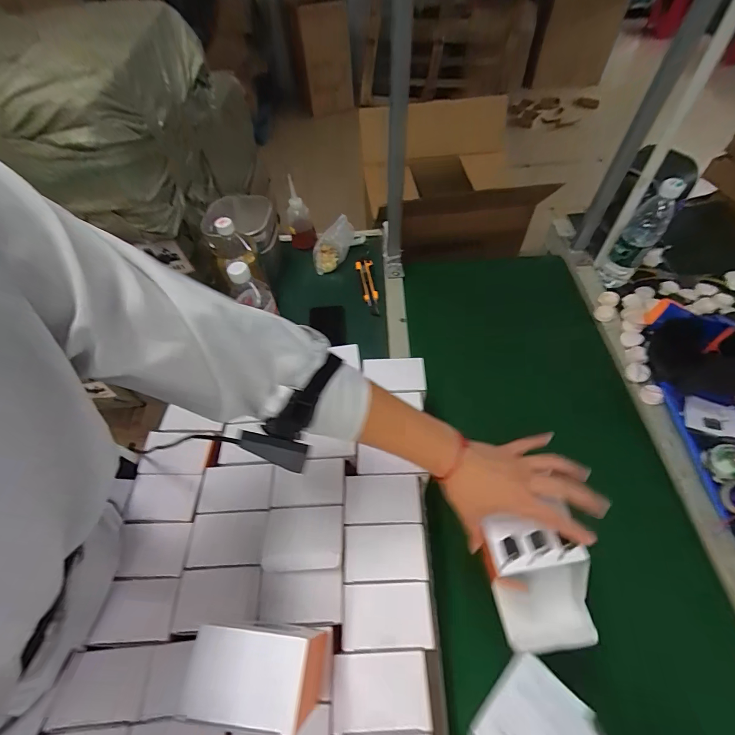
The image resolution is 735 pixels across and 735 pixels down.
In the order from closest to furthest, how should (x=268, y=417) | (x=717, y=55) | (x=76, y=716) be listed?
(x=268, y=417), (x=76, y=716), (x=717, y=55)

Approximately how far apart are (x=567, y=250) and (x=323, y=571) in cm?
91.7

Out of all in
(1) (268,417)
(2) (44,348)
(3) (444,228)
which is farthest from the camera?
(3) (444,228)

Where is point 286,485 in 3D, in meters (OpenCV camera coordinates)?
(-0.111, 0.162, 0.504)

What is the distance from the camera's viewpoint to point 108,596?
0.44 metres

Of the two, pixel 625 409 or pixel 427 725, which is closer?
pixel 427 725

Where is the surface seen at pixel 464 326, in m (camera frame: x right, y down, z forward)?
(0.260, -0.110, 0.985)

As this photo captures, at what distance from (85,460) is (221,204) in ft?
2.49

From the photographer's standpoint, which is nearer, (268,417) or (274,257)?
(268,417)

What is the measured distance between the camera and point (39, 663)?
0.36 metres

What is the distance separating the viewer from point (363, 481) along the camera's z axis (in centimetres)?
50.6

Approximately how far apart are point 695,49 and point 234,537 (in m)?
1.01

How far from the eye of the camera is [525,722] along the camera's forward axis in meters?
0.35

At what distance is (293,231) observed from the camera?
3.003 feet

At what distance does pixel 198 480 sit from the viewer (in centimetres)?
51.6

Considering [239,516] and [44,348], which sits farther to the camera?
[239,516]

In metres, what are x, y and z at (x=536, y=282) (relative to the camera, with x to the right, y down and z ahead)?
(0.405, -0.202, 0.877)

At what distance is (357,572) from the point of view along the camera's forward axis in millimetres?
441

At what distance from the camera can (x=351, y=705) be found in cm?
37.4

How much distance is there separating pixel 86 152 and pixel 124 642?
0.71 meters

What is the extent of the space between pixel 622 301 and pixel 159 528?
0.95 meters

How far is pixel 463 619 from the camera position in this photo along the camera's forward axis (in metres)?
0.50

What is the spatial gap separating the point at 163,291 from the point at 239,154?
938 mm
